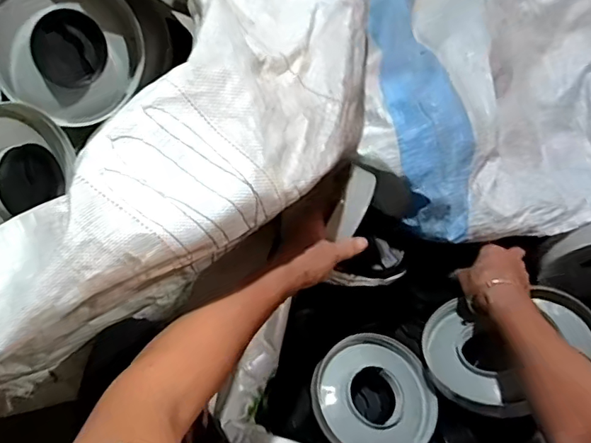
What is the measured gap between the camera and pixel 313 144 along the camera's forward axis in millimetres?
491

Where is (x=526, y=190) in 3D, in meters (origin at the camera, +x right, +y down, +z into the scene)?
(0.295, -0.040, 0.701)

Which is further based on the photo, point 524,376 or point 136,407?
point 524,376

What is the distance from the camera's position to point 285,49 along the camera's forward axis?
1.672 feet

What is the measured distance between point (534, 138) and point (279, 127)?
504mm

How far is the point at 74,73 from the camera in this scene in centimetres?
50.7

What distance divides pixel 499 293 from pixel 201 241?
0.394 metres

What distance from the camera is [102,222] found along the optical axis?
340 mm

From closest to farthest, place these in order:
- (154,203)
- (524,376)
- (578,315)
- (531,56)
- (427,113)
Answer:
(154,203) → (524,376) → (427,113) → (578,315) → (531,56)

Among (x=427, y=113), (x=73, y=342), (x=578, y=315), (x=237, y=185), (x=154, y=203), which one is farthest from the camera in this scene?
(x=578, y=315)

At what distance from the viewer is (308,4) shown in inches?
22.39

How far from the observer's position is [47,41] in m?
0.481

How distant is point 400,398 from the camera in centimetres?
68.7

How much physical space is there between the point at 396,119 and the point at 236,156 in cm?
33.0

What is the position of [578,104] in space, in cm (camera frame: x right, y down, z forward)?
(41.3, -17.4, 81.2)

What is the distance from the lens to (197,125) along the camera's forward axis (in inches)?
15.48

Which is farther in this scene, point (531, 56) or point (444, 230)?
point (531, 56)

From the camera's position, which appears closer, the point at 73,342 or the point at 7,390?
the point at 73,342

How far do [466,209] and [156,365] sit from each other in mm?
458

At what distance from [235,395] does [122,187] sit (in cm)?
39.8

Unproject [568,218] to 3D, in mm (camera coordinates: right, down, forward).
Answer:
(344, -4, 697)

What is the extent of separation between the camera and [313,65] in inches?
21.28

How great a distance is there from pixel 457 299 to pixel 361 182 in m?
0.234
